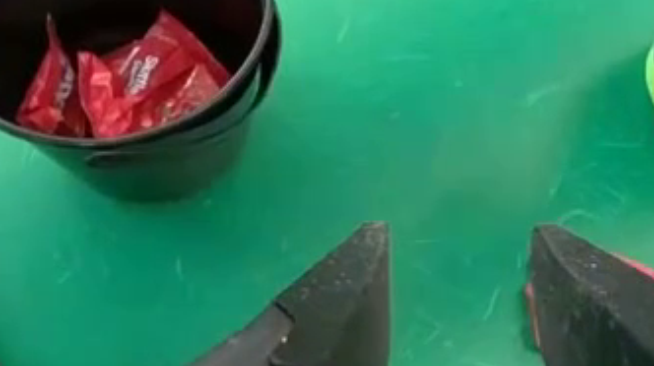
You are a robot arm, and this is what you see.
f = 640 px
Suppose the picture were reflected as in a mirror. Where would the red packet located at (x=52, y=113) sit relative to the gripper, left or right?
Right
To bring the red packet located at (x=52, y=113) to the middle of the view, should the image content be dragged right or left?
Right
